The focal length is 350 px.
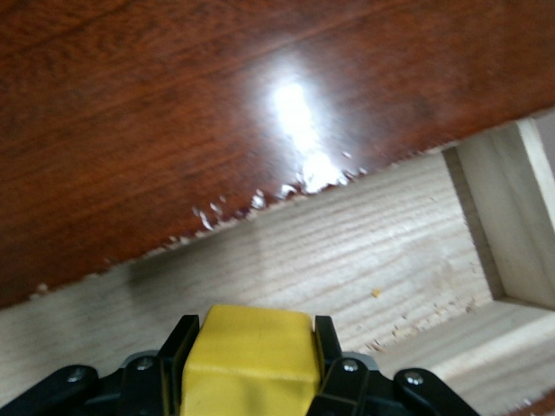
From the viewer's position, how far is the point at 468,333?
0.191 meters

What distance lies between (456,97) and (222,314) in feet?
0.421

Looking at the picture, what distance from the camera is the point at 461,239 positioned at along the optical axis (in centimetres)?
21.6

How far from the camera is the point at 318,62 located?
123mm

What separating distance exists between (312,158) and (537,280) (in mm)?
159

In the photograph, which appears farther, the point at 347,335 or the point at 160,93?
the point at 347,335

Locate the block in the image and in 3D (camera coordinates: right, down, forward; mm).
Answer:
(251, 356), at (-9, 54, 127)

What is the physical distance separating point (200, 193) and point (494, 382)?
0.159 meters

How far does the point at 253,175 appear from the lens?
0.387ft

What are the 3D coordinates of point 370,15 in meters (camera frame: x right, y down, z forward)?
(0.034, -0.071, 0.127)

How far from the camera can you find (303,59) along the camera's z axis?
0.123m

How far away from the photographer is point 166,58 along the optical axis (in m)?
0.118

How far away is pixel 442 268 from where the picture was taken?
0.701ft

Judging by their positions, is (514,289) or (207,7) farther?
(514,289)

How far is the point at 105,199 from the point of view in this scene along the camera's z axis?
113 mm

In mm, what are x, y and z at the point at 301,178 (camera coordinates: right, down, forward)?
(8, -10, 119)

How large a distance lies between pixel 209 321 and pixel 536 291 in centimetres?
17.9
